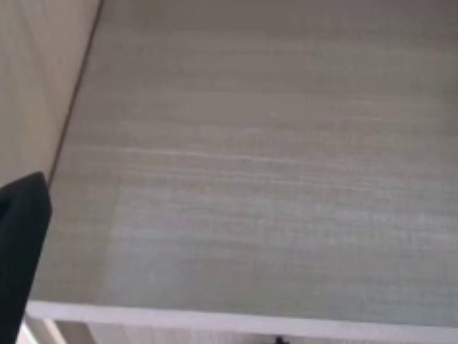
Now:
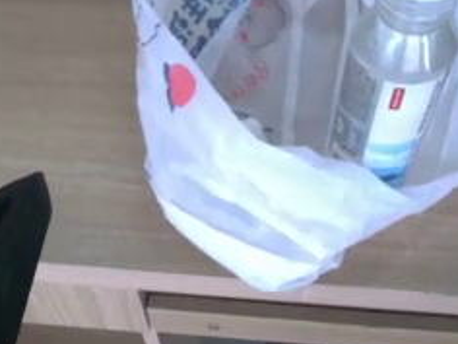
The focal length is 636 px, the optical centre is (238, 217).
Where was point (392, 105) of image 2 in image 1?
out of view
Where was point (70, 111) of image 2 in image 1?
[389, 158]
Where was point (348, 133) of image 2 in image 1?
out of view
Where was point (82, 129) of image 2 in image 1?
[408, 177]
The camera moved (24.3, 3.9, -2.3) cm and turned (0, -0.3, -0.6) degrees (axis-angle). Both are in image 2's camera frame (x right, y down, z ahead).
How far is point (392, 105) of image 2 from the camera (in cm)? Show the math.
Same point in image 1: out of view, so can't triangulate
Depth by eye ≈ 33.9 cm
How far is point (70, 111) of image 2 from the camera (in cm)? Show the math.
Same point in image 1: (389, 158)
Lens distortion: small
Without the rotation = (389, 158) rotated by (0, 0.3, 0.6) degrees = (393, 160)
Parallax in x = 393 − 70 = 323 px
Pixels from centre = 393 − 238 = 155 px
Depth = (focal length × move right − pixels from centre × move ahead) / parallax = (636 × 24.3 − 155 × (-2.3)) / 323 = (15454.8 − (-356.5)) / 323 = 15811.3 / 323 = 49.0 cm
